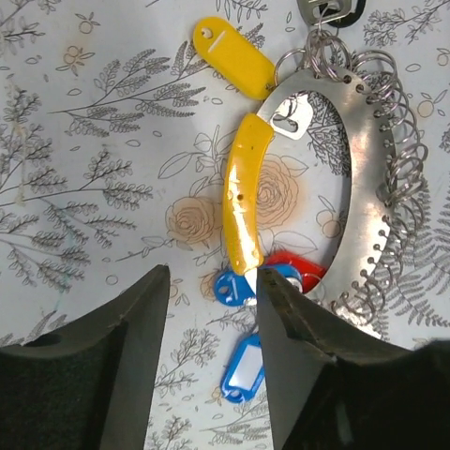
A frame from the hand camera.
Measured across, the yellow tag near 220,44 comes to 20 mm.
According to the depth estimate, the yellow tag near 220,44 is 175 mm from the camera.
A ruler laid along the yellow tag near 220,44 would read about 46 mm.
